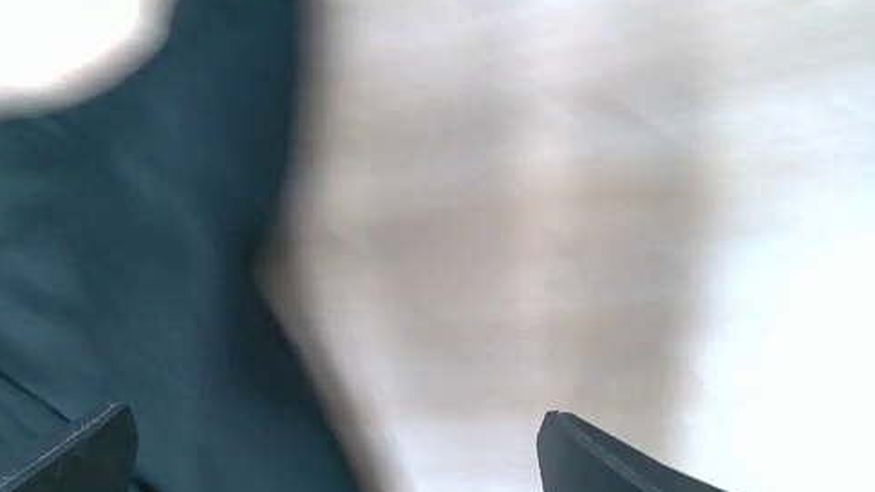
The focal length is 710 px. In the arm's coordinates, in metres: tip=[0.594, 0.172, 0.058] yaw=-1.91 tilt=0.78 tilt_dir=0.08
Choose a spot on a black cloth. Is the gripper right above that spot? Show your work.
Black cloth: pixel (35, 270)
Spot straight below the gripper: (377, 394)
Error right in the picture ≈ -0.106 m
Error up in the picture ≈ 0.027 m
Picture right, in the arm's axes = (cos(yaw), sin(yaw)) = (cos(-1.91), sin(-1.91)) = (-0.333, -0.943)
Picture up, in the arm's axes = (-sin(yaw), cos(yaw)) = (0.943, -0.333)
Move = error right × picture right + error up × picture up = -0.106 × (-0.333, -0.943) + 0.027 × (0.943, -0.333) = (0.061, 0.091) m
Goal = tip + move = (0.594, 0.172) + (0.061, 0.091) = (0.655, 0.263) m
Length of the move = √(0.061² + 0.091²) = 0.110 m
Lined up (within 0.02 m)? 0.110 ≥ 0.02, so no
